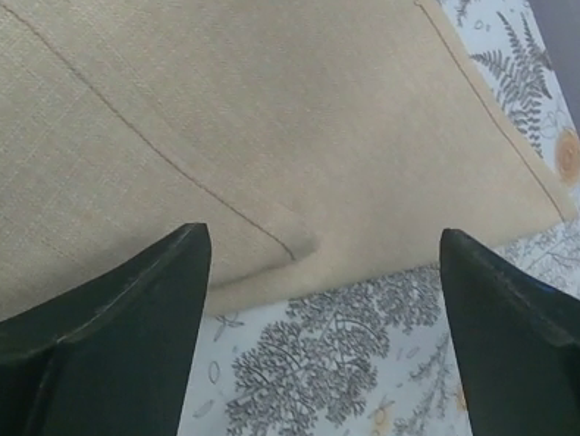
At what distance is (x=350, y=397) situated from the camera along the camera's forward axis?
0.811 feet

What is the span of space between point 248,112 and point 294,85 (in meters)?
0.024

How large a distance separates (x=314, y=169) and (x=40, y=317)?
15.0cm

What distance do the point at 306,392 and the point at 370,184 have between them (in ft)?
0.293

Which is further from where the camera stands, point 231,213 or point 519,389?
point 231,213

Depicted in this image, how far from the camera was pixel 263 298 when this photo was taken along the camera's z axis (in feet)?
0.707

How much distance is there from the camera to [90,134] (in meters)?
0.171

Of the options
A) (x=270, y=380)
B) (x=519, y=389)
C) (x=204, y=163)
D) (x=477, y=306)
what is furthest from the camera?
(x=270, y=380)

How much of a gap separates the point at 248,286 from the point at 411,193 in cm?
9.9

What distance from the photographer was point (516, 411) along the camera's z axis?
9.1 cm

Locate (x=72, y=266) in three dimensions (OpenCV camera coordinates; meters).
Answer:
(-0.062, 0.014, 0.171)

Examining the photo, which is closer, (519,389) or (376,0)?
(519,389)

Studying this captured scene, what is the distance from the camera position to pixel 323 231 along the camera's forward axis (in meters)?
0.233

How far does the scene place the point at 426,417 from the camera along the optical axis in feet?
0.928

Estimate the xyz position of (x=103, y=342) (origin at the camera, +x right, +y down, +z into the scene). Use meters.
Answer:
(-0.027, 0.018, 0.086)

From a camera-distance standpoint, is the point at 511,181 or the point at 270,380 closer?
the point at 270,380

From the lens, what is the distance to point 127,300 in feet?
0.316

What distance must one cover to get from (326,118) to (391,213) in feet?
0.186

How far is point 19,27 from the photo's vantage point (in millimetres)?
156

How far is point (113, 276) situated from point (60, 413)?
3.7cm

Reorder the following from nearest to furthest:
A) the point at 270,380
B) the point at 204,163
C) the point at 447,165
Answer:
the point at 204,163 → the point at 270,380 → the point at 447,165

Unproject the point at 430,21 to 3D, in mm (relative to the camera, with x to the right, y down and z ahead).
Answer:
(69, -96, 272)

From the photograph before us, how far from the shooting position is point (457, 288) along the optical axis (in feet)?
0.427
